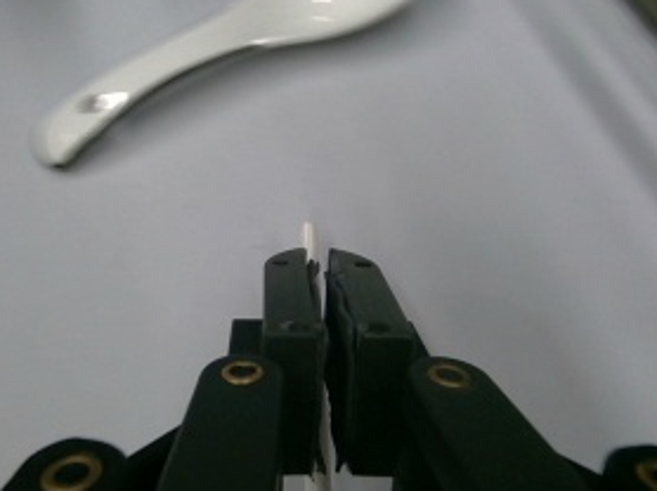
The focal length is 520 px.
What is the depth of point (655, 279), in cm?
12.5
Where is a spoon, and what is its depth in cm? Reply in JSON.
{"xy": [308, 5], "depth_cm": 15.7}
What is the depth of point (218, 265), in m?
0.131
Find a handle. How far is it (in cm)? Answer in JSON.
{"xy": [95, 105], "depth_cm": 13.9}
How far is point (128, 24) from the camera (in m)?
0.166
